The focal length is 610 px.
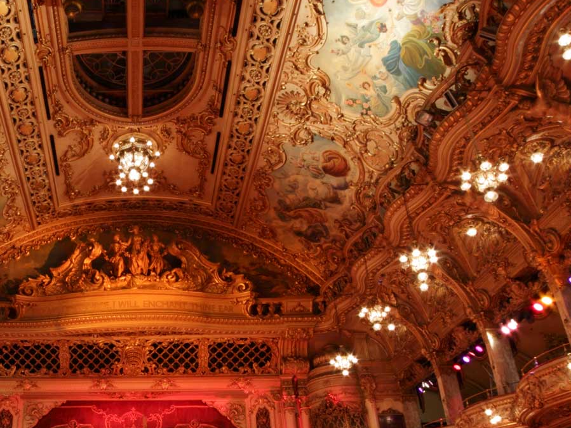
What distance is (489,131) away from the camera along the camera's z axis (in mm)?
14450

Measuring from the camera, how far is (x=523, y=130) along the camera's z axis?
1417 cm

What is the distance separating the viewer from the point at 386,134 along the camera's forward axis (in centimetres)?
1652

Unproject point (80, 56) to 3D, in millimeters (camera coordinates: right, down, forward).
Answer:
(-5553, -4248, 16204)

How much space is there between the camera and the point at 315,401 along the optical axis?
20551 millimetres

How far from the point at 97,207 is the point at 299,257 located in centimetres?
729

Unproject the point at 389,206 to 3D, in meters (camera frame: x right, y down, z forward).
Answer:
(2.57, -0.09, 17.38)

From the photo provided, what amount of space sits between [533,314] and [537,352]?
11.7 ft

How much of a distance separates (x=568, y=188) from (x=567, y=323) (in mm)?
2830

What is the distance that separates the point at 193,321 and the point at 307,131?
24.2ft

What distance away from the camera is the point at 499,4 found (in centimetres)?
1323

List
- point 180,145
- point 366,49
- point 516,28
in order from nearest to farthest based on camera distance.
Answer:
point 516,28
point 366,49
point 180,145

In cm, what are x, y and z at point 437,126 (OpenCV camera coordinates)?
(320, -186, 1519)

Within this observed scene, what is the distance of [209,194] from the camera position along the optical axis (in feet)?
67.4

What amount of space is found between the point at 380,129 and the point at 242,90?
11.9ft

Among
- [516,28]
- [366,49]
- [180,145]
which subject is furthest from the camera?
[180,145]

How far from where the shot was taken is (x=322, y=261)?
70.3 ft

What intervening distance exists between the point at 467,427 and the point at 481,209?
5281 millimetres

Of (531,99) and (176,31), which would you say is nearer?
(531,99)

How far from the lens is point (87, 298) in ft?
65.5

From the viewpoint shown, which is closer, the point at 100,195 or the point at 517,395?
the point at 517,395

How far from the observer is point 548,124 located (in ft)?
45.0

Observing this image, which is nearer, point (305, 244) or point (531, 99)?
point (531, 99)
